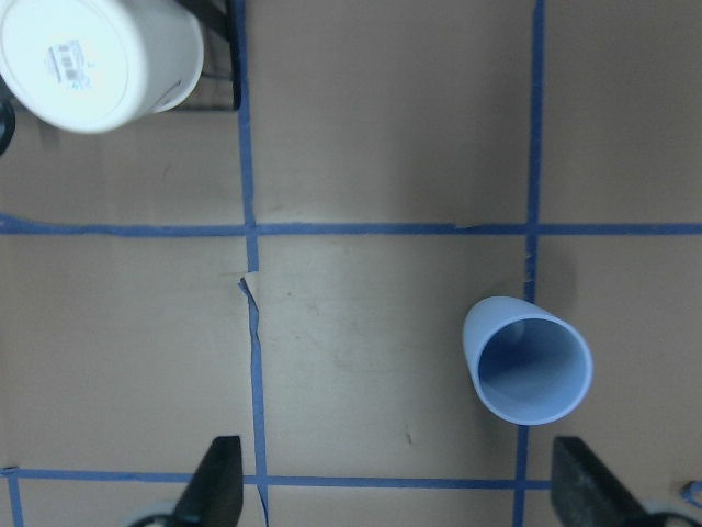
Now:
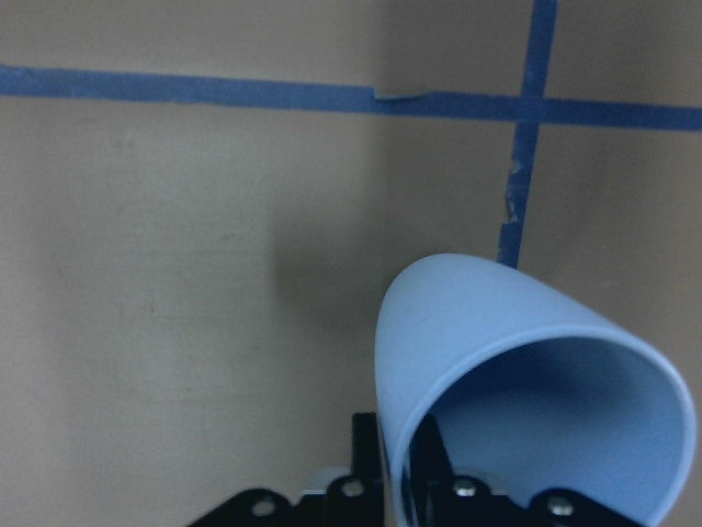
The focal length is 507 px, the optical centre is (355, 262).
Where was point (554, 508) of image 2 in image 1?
on the gripper
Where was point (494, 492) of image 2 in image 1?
on the gripper
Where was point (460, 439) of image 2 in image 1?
on the gripper
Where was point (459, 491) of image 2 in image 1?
on the gripper
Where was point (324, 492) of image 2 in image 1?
on the gripper
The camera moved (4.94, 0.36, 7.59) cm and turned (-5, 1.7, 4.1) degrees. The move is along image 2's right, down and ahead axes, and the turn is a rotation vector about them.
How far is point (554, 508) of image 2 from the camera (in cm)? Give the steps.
Same point in image 1: it moves with the camera, so can't triangulate
Depth ~ 10.7 cm
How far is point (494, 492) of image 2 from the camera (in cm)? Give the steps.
Same point in image 1: it moves with the camera, so can't triangulate
Depth ~ 11.3 cm
